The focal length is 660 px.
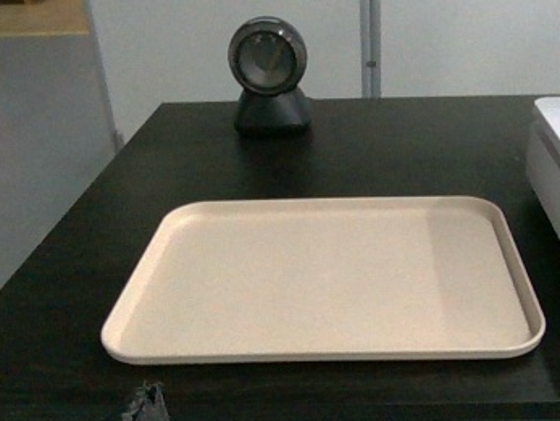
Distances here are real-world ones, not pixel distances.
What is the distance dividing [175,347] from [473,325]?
0.206 meters

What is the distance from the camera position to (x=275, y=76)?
780 mm

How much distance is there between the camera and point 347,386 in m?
0.401

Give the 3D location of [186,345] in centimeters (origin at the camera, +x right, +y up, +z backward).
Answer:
(-6.3, -9.3, -45.1)

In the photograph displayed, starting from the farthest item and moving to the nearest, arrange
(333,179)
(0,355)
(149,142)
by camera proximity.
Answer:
(149,142) → (333,179) → (0,355)

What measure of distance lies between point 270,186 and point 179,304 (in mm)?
209

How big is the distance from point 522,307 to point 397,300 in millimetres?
90

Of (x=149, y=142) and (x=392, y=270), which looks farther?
(x=149, y=142)

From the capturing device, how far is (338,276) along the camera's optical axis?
51.0cm

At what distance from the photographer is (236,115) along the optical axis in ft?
2.649

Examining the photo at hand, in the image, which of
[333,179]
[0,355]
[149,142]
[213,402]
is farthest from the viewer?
[149,142]

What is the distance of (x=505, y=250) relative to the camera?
1.670 ft

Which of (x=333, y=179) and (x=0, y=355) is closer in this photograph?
(x=0, y=355)

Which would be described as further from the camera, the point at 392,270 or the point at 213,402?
the point at 392,270

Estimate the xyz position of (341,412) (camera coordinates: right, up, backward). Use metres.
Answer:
(0.037, -0.123, -0.390)

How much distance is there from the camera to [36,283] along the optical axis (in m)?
0.549

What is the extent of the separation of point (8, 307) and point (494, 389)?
0.365m

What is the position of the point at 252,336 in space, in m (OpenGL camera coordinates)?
(-0.018, -0.088, -0.455)

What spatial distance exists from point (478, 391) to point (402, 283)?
0.410 ft

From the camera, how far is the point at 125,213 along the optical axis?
64.7cm

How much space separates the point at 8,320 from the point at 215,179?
0.260m

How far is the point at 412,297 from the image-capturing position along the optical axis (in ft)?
1.551

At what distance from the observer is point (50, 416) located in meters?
0.422
